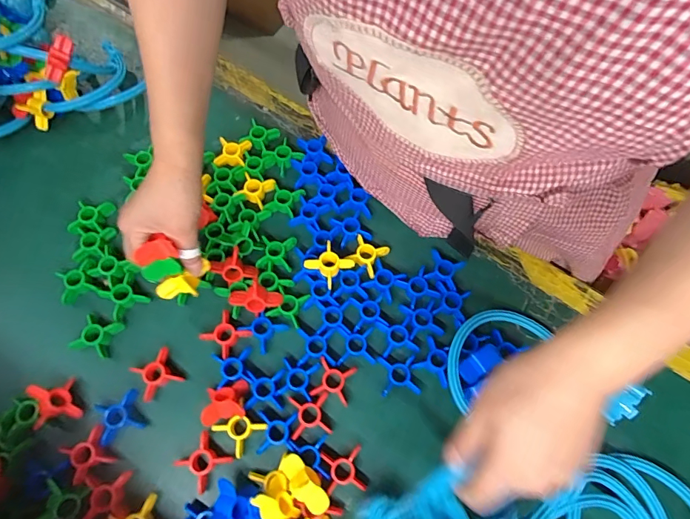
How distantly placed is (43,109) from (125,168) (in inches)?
4.86

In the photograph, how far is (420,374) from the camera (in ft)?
1.510

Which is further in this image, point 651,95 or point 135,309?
point 135,309

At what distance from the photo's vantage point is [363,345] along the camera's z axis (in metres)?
0.451

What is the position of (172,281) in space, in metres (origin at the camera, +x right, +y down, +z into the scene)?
(-0.172, 0.022, 0.415)

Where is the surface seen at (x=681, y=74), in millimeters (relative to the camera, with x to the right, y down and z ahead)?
(113, -62, 140)

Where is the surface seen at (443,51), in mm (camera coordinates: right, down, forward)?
(43, -90, 180)

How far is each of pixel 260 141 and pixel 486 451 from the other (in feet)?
1.444

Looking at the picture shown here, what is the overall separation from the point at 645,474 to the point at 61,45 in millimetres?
812

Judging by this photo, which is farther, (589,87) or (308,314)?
(308,314)

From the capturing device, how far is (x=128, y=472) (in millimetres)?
405

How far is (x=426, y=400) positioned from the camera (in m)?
0.453

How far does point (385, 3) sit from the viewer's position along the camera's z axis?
17.6cm

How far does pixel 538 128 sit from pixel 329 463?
1.155 feet

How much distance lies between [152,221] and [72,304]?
183 millimetres

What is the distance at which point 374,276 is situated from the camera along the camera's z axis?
48.1 cm

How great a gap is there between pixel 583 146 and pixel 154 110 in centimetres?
32.7

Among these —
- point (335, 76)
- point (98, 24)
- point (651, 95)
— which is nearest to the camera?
point (651, 95)

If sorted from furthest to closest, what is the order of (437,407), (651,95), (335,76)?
1. (437,407)
2. (335,76)
3. (651,95)

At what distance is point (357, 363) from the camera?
1.494 ft

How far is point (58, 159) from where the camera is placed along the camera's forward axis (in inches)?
21.35

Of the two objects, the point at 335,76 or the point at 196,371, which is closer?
the point at 335,76

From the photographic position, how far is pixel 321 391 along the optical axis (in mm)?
434
